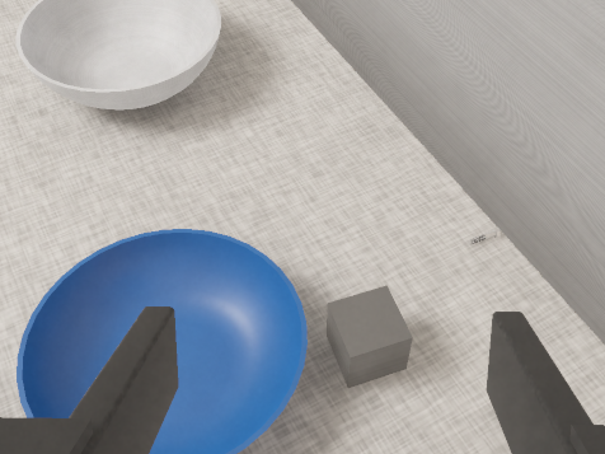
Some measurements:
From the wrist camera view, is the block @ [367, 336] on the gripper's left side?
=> No.
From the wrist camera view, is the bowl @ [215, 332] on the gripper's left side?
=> Yes.
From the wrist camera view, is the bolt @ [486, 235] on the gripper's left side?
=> No.
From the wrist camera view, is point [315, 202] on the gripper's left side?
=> Yes.
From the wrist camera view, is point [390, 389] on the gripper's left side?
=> No.
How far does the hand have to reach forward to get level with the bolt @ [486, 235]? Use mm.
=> Ignoring sideways offset, the bolt @ [486, 235] is ahead of the fingertips along the approach axis by 341 millimeters.
